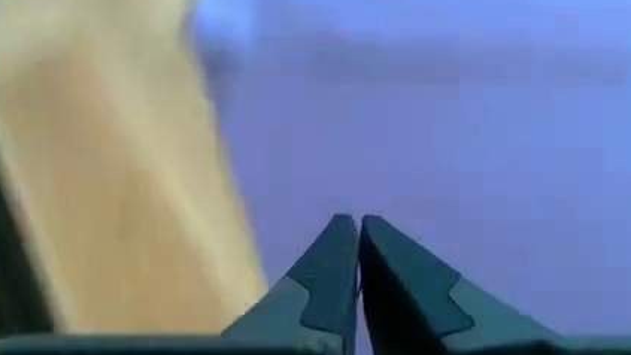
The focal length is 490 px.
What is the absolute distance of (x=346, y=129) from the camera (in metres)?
0.175

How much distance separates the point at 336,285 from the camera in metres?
0.071

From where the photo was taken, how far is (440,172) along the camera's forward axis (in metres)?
0.163

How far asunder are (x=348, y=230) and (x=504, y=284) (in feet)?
0.253

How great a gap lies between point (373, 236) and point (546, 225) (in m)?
0.085

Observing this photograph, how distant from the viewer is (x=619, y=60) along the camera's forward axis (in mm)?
163

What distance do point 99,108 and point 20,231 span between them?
0.057 meters

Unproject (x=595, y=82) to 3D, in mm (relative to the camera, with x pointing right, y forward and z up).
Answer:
(95, 162, 32)

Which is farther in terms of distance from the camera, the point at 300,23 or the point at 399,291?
the point at 300,23

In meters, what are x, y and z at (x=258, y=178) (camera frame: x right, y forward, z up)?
(-0.020, 0.175, 0.000)

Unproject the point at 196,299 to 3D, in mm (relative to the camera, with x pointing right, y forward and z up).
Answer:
(-40, 166, -41)

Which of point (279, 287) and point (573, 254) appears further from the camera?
point (573, 254)

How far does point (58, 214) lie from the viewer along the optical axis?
18.6 cm

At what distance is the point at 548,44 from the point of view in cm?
17.0

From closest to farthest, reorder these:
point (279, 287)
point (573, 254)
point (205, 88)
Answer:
point (279, 287) < point (573, 254) < point (205, 88)

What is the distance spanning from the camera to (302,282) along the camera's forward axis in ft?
0.237

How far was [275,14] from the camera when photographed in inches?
7.82

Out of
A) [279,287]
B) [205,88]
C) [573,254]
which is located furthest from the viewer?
[205,88]

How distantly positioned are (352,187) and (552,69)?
3.20 inches

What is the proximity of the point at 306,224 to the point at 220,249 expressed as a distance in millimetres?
32

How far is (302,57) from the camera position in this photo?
0.189 m

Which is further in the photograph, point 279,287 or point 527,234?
point 527,234

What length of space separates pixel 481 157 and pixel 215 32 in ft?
0.389
